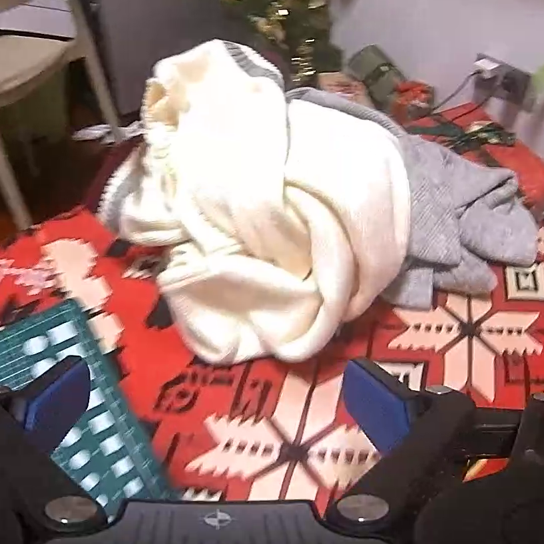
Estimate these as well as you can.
Q: the red patterned rug at x=473, y=337 or the grey garment at x=460, y=211 nearer to camera
A: red patterned rug
Q: Width across the crumpled cream-white garment at x=273, y=224, please. [cm] Digits only.
A: 15.2
Q: Which is farther from the spot the photo was taken from, the beige chair at x=0, y=51 or the crumpled cream-white garment at x=273, y=224?
A: beige chair
Q: I want to know how far the green cutting mat at x=104, y=421 is from the camera. [cm] Digits only.
A: 24.9
